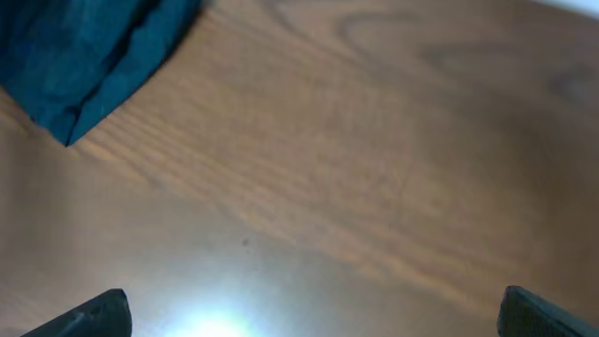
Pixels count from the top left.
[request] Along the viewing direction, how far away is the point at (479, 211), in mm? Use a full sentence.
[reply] In camera coordinates, the point at (479, 211) has a depth of 378 millimetres.
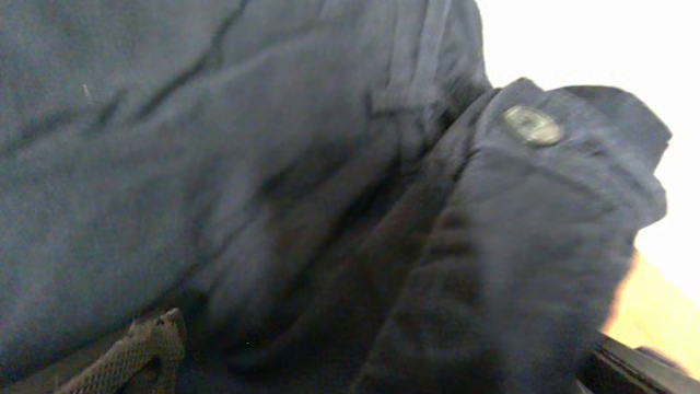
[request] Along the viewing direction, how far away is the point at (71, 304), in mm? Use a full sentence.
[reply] In camera coordinates, the point at (71, 304) has a depth of 112 millimetres.
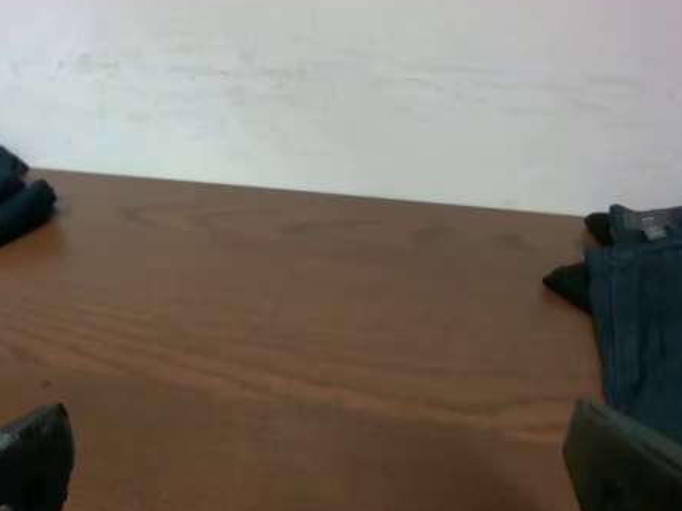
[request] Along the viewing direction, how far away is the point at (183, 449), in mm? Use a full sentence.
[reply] In camera coordinates, the point at (183, 449) has a depth of 293 millimetres.
